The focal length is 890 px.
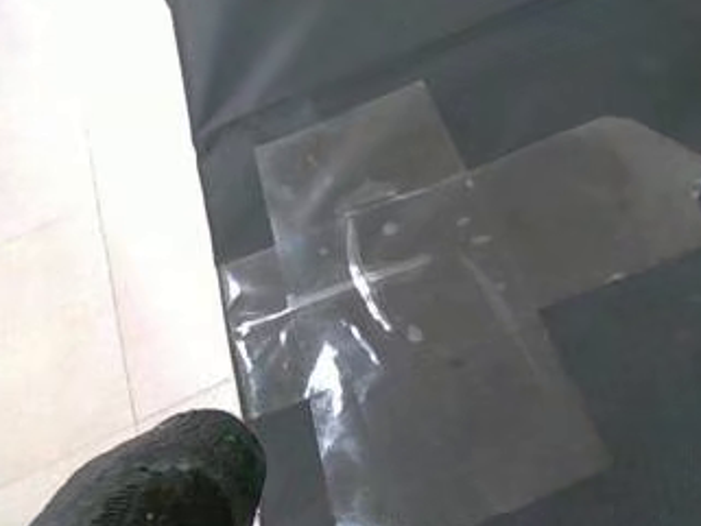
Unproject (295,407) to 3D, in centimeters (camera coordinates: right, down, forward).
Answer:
(-1.5, 4.1, 25.3)

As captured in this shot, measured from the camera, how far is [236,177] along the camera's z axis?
33.9 centimetres

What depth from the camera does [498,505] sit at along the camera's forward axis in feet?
0.684

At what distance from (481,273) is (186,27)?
223 mm

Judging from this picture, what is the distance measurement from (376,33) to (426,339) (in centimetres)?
16.5

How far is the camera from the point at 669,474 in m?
0.198

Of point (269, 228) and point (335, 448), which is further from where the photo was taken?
point (269, 228)

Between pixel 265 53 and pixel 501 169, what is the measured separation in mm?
138

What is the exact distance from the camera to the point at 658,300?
0.233 m

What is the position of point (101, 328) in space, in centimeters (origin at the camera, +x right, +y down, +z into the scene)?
(-34.8, 9.6, 131.1)

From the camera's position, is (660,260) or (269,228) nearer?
(660,260)

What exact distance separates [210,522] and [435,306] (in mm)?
180

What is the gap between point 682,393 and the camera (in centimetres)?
21.1

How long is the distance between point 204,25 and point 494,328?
9.30 inches

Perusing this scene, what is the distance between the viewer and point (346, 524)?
220mm

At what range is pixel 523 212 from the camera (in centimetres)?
27.5

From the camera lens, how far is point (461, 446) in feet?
0.735

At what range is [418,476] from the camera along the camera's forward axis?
22.2 centimetres

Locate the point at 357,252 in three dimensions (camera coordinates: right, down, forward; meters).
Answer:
(0.002, -0.003, 0.288)

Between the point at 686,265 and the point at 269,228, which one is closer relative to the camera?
the point at 686,265

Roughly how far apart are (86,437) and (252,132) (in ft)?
3.021
